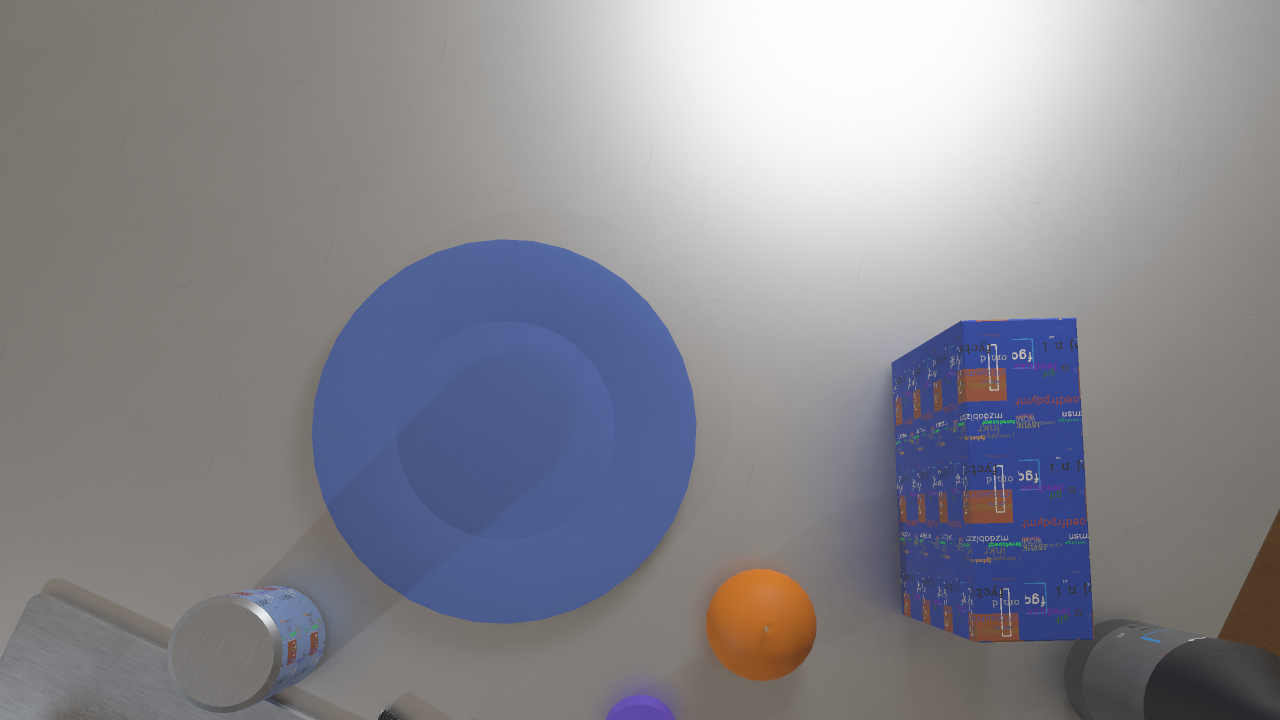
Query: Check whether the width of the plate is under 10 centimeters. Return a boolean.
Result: False
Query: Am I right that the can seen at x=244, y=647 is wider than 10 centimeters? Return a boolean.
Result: False
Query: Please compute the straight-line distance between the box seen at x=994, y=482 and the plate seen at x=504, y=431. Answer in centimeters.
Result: 34.4
